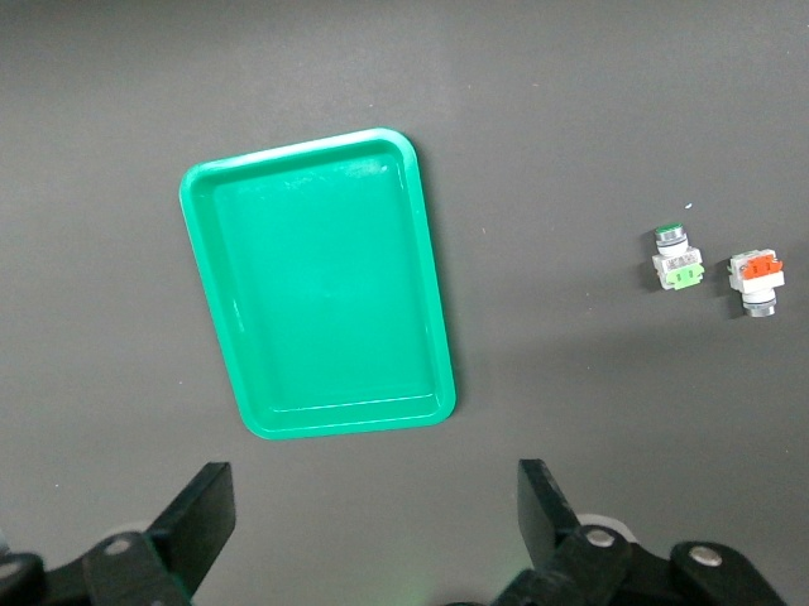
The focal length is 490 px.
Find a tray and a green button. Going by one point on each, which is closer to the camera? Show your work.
Tray: pixel (322, 291), depth ~ 56.7 cm
Green button: pixel (676, 263), depth ~ 48.3 cm
Depths: 48.3 < 56.7
Closer to the camera: green button
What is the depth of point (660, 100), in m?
0.472
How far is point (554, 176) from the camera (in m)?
0.503
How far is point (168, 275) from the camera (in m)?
0.587
